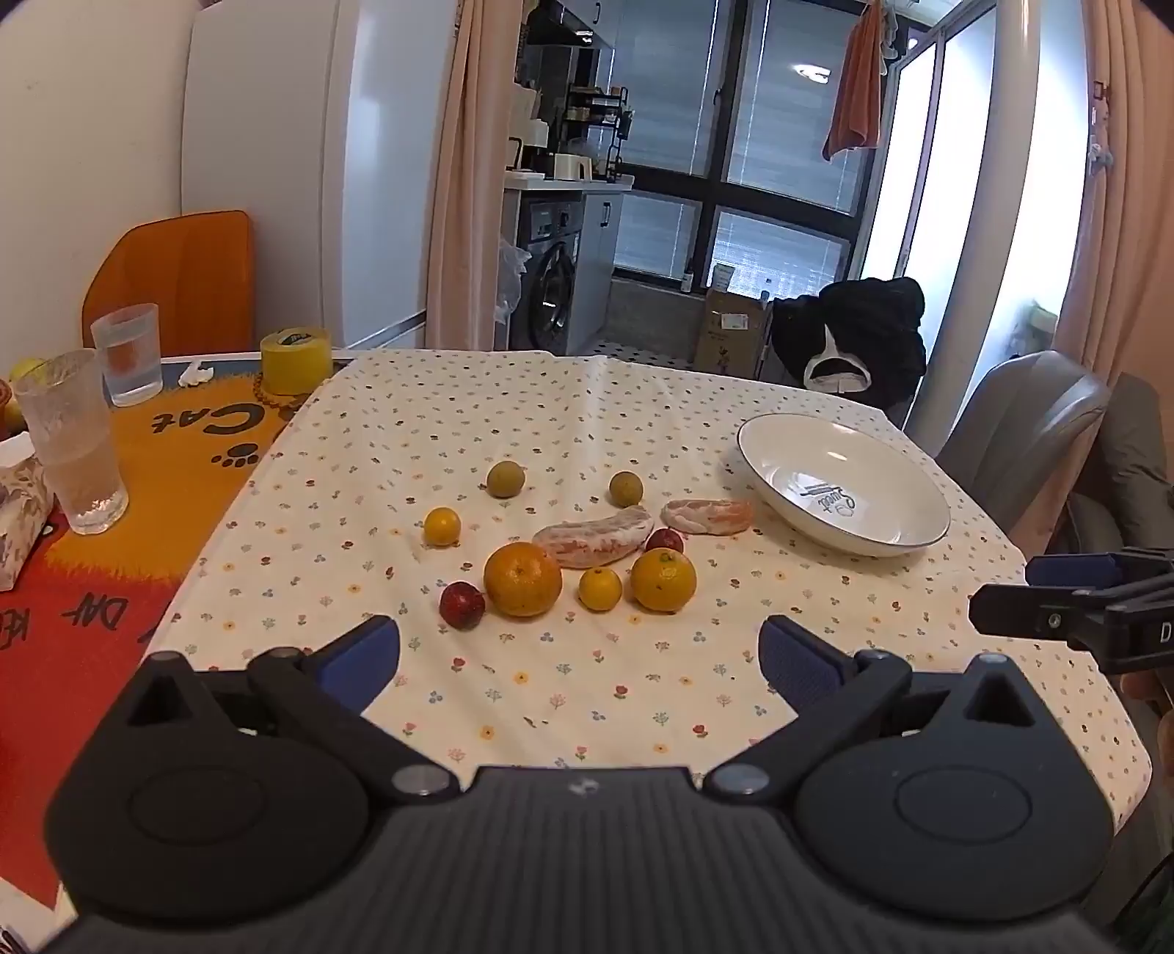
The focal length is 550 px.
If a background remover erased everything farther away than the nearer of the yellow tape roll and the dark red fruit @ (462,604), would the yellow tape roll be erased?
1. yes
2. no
1
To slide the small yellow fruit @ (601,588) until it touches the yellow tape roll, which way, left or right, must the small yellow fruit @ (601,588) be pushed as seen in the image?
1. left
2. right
1
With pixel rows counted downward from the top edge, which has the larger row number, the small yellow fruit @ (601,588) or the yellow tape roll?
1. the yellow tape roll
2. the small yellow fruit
2
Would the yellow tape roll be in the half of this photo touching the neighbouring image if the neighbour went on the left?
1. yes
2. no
1
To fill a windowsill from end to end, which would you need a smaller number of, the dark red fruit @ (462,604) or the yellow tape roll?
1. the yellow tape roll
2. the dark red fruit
1
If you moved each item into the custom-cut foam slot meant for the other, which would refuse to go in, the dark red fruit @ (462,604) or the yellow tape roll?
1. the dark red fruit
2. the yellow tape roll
2
